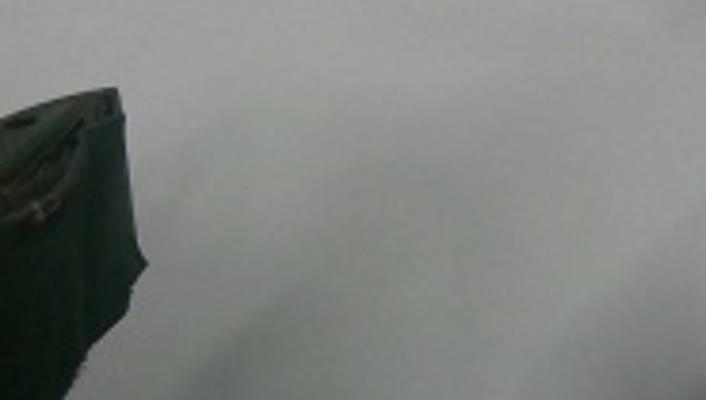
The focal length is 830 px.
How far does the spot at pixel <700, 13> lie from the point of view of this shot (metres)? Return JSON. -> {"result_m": 0.150}
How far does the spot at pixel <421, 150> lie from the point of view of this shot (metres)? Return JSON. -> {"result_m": 0.134}
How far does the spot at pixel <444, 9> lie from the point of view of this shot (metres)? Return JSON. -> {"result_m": 0.150}
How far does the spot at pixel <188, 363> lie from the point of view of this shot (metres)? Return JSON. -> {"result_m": 0.116}
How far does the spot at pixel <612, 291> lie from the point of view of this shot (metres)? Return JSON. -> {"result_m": 0.121}
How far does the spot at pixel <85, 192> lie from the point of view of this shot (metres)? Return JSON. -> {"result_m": 0.081}
